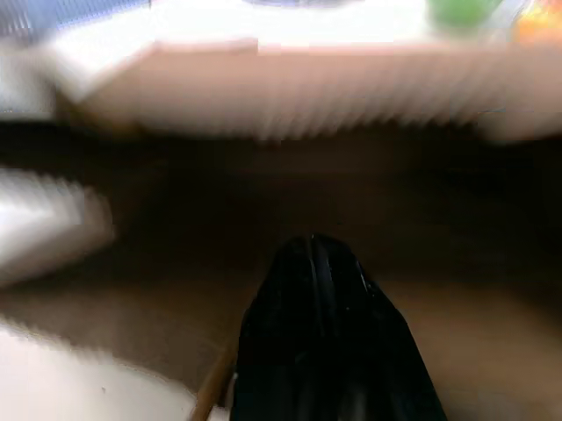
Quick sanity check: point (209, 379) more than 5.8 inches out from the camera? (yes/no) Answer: no
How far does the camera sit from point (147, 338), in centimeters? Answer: 8.1 centimeters
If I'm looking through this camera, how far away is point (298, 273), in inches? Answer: 2.5 inches
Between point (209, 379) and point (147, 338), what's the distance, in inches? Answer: 0.9 inches
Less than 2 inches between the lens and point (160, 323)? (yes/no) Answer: no
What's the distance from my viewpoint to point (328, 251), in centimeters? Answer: 6.3 centimeters
